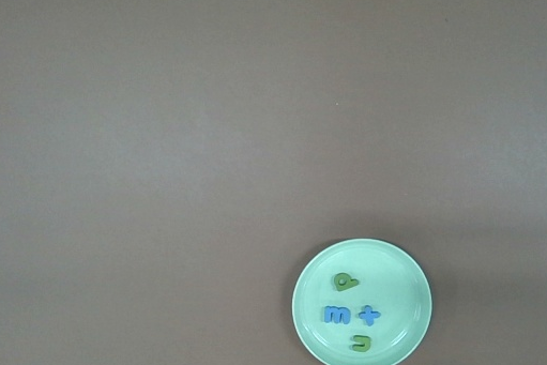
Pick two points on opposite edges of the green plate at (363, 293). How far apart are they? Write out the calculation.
Real span ≈ 19.9 cm
Edges: (292, 306), (430, 306)
Apparent span = 430 − 292 = 138 px
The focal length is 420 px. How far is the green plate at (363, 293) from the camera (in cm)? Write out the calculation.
Depth = focal length × real span ÷ apparent span = 420 × 19.9 ÷ 138 = 60.6 cm
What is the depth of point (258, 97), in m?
0.582
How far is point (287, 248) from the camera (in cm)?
61.0
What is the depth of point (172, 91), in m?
0.580
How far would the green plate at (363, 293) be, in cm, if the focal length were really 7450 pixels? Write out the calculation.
Depth = focal length × real span ÷ apparent span = 7450 × 19.9 ÷ 138 = 1074.3 cm
